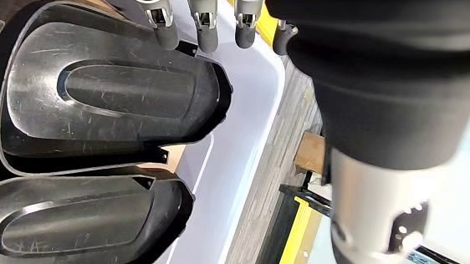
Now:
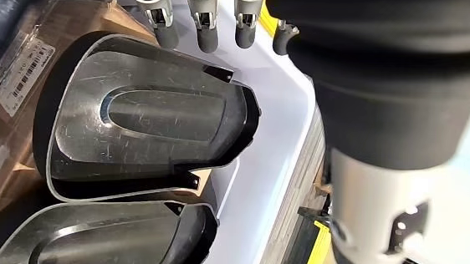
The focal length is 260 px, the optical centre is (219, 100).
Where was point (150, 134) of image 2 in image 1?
[114, 110]
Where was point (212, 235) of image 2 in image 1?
[189, 210]
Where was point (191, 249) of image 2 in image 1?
[168, 224]
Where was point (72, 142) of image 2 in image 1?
[28, 118]
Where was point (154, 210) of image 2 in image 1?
[125, 186]
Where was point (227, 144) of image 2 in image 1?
[199, 120]
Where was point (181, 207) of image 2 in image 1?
[150, 181]
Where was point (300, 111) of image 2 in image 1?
[271, 88]
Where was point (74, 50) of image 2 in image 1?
[18, 19]
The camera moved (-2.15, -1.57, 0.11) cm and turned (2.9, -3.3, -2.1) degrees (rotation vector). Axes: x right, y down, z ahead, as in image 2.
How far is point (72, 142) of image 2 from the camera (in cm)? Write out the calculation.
Match in image 1: (28, 118)
Lens distortion: small
Corrected for the turn = (28, 118) rotated by (-2.9, 3.3, 2.1) degrees = (49, 124)
Disparity in x = 49 - 72 = -23 px
Pixels from centre = 49 - 219 = -170 px
Depth = (focal length * move right - pixels from centre * move ahead) / disparity = (260 * (-2.15) - (-170) * 0.11) / (-23) = (-559 - (-18.7)) / (-23) = -540.3 / (-23) = 23.5 cm
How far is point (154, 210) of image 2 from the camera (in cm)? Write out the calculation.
Match in image 1: (125, 186)
Lens distortion: small
Corrected for the turn = (125, 186) rotated by (-2.9, 3.3, 2.1) degrees = (137, 196)
Disparity in x = 137 - 154 = -17 px
Pixels from centre = 137 - 219 = -82 px
Depth = (focal length * move right - pixels from centre * move ahead) / disparity = (260 * (-2.15) - (-82) * 0.11) / (-17) = (-559 - (-9.02)) / (-17) = -549.98 / (-17) = 32.4 cm
